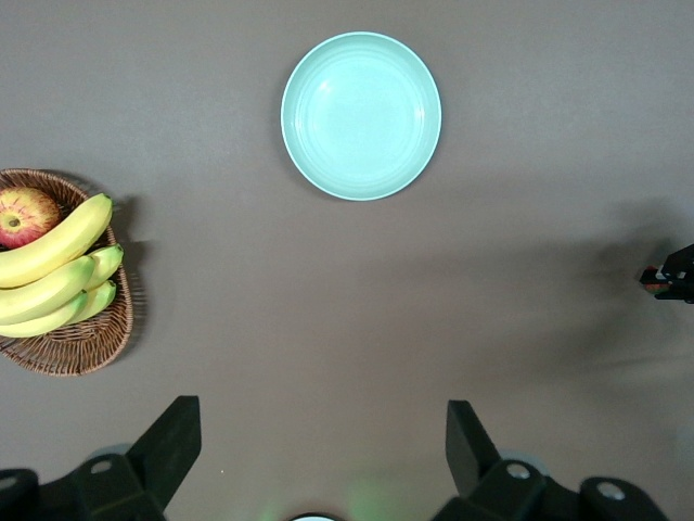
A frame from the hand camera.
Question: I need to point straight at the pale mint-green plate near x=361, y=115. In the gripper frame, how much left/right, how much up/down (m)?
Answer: 0.024 m right, 0.219 m up.

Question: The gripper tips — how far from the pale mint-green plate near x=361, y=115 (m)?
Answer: About 0.450 m.

